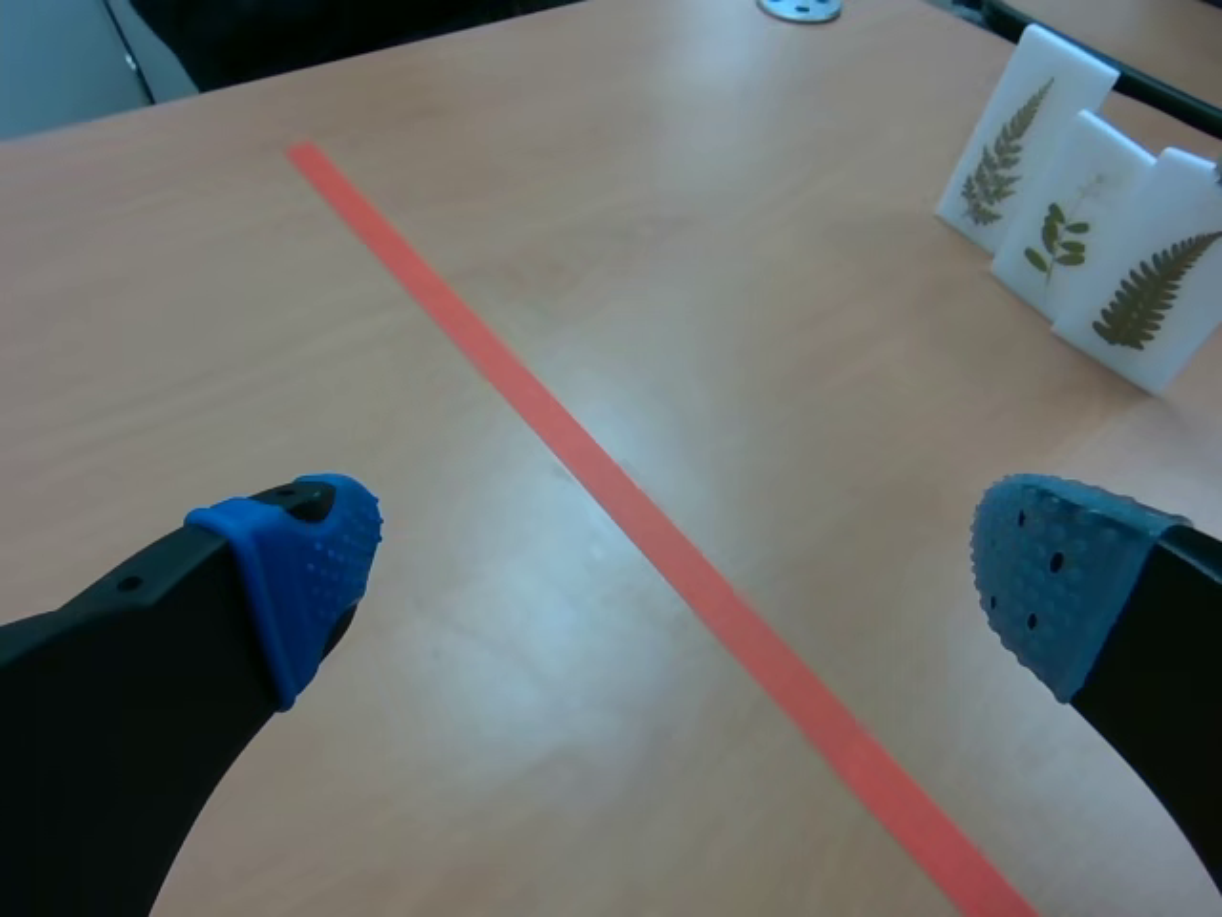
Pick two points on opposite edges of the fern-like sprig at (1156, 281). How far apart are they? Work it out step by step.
Real size ≈ 2.3 cm
Endpoints: (1135, 267), (1176, 295)
Size in the image = sqrt((1176 - 1135)^2 + (295 - 267)^2) = 50 px
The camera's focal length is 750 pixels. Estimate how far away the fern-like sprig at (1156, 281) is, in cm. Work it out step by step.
Depth = focal length * real size / size in the image = 750 * 2.3 / 50 = 34.5 cm
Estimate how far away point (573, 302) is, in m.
0.389
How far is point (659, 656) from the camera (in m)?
0.281
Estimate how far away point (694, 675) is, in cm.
27.7
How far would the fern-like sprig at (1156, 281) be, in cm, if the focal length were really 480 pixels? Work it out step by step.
Depth = focal length * real size / size in the image = 480 * 2.3 / 50 = 22.1 cm
